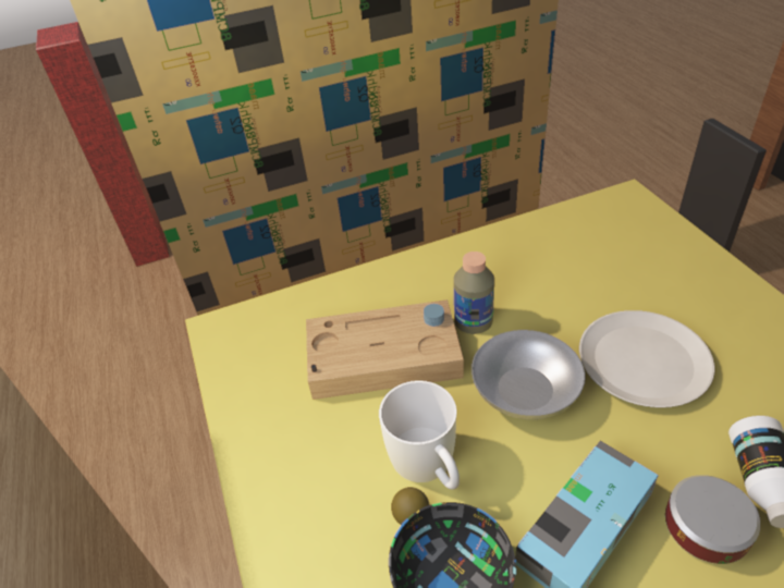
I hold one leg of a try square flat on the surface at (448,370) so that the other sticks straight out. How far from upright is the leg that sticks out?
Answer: 90 degrees
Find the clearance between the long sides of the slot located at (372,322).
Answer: 0.016 meters
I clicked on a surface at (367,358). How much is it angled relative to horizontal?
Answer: 0 degrees
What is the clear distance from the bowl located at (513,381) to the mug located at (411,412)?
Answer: 0.055 meters
